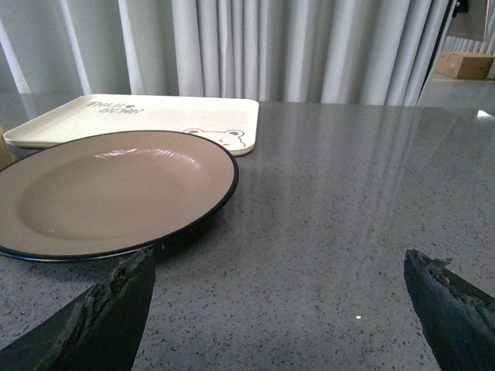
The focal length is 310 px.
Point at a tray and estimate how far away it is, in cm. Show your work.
Position in the image: (140, 119)
Endpoints: (31, 119), (256, 128)
Size in the image = √((256 − 31)² + (128 − 119)²) = 225 px
Physical size ≈ 38.9 cm
Depth = focal length × physical size ÷ size in the image = 310 × 38.9 ÷ 225 = 53.6 cm
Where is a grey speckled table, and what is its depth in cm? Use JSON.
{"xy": [348, 194], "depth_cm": 36.1}
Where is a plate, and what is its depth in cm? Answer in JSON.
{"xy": [109, 189], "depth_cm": 32.7}
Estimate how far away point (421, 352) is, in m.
0.192
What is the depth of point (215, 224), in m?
0.305
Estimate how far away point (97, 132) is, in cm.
51.5
